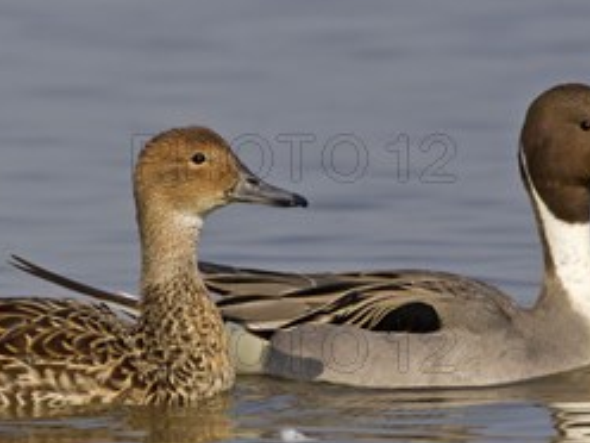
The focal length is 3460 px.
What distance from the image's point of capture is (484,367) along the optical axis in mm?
13784

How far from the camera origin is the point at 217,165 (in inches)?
531

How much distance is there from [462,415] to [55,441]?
160 centimetres

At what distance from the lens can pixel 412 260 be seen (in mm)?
15813

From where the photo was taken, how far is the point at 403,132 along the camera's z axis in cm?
1791

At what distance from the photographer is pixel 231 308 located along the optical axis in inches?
563

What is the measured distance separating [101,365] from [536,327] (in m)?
1.95

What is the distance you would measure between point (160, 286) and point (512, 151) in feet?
14.7

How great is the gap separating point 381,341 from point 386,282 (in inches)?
13.9

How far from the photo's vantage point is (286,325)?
14136 mm

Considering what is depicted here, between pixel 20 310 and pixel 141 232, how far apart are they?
0.64 m

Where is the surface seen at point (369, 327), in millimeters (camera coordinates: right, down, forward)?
(301, 425, 13911)

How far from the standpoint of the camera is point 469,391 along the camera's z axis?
13.7 m

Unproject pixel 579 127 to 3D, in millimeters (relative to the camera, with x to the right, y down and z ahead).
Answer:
(1188, -393, 14464)

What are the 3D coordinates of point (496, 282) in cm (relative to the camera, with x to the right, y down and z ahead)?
(90, 27, 1557)

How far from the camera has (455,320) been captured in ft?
45.3

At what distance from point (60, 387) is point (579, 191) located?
266 cm

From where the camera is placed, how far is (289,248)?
52.7 ft
